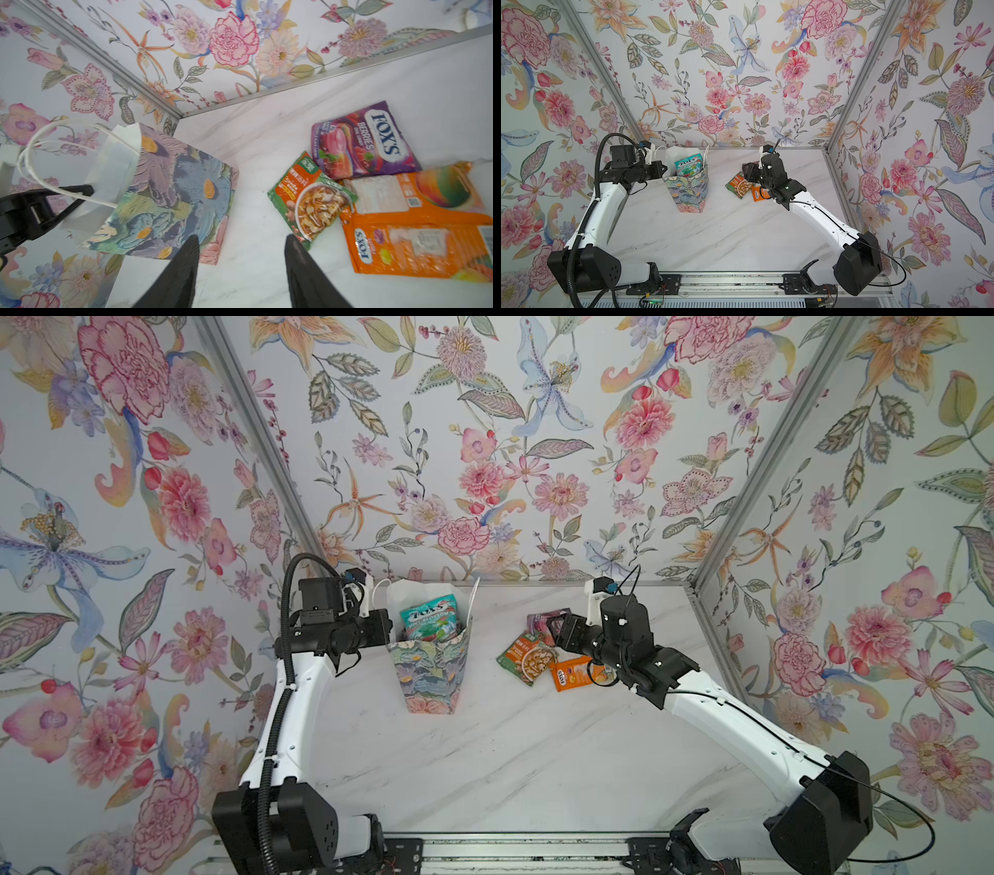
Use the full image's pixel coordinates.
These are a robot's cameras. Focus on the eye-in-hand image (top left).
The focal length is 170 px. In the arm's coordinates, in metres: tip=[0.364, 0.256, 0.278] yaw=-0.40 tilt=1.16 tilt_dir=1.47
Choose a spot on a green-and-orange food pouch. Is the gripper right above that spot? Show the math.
Green-and-orange food pouch: pixel (312, 197)
Where the gripper would land: (329, 262)
Gap right in the picture ≈ 0.001 m
Gap up in the picture ≈ 0.094 m
Picture right, in the arm's axes = (cos(yaw), sin(yaw)) = (cos(-0.40), sin(-0.40)) = (0.921, -0.389)
Picture up, in the arm's axes = (-sin(yaw), cos(yaw)) = (0.389, 0.921)
Move = gap right * picture right + gap up * picture up = 0.001 * (0.921, -0.389) + 0.094 * (0.389, 0.921) = (0.037, 0.086) m
Target = tip + move = (0.364, 0.256) + (0.037, 0.086) = (0.401, 0.342) m
Distance to move = sqrt(0.037^2 + 0.086^2) = 0.094 m
Lined up (within 0.02 m)? 0.094 >= 0.02, so no
